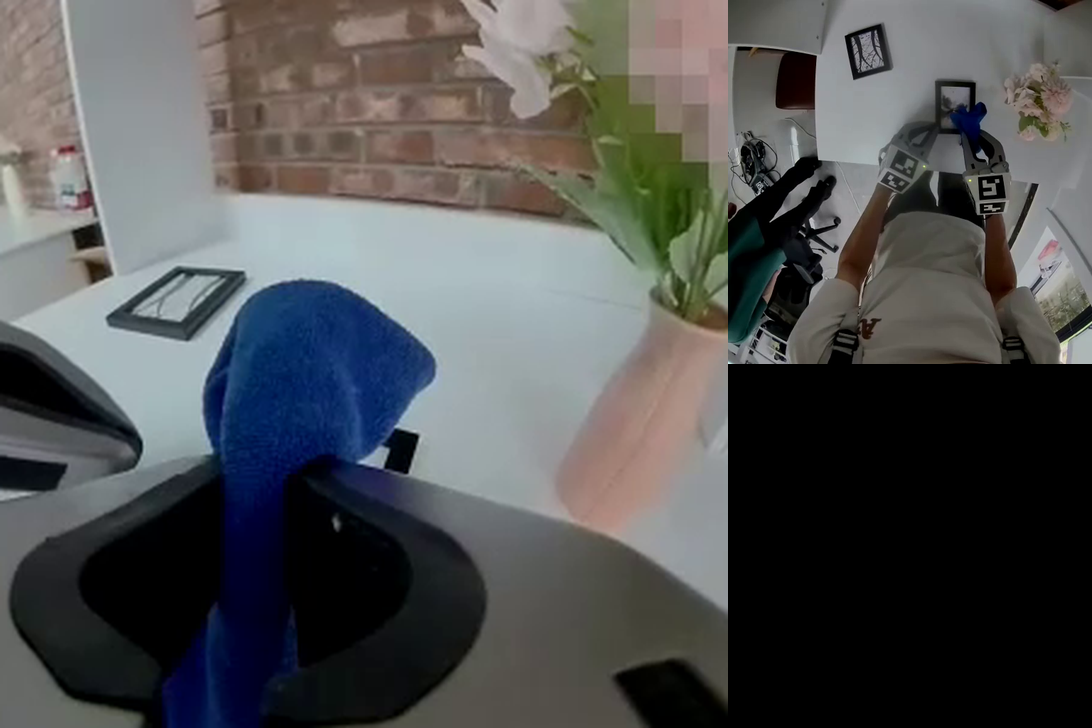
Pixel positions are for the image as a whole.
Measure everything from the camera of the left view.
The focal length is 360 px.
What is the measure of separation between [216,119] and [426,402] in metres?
0.637

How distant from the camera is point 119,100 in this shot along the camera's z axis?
0.330m

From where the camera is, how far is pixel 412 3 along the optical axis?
13.96 inches

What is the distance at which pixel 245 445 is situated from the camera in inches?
3.75

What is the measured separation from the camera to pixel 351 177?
54.0 centimetres

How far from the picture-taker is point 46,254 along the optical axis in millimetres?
700

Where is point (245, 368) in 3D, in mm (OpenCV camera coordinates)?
(-33, 2, 100)

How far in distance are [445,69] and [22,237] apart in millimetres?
1099

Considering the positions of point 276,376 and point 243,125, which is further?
point 243,125

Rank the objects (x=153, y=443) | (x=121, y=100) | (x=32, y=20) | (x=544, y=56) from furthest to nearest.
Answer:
(x=32, y=20), (x=121, y=100), (x=153, y=443), (x=544, y=56)

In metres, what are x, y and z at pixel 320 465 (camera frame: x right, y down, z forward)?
(-0.011, 0.028, 0.101)

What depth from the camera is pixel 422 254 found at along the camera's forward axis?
494 mm

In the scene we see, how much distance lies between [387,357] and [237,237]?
1.848 feet

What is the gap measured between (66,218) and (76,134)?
0.884ft

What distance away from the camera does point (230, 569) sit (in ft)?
0.322

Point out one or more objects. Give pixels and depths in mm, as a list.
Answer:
- cloth (284, 439): 98 mm

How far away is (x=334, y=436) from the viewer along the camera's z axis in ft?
0.345

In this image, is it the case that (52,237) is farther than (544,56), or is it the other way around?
(52,237)
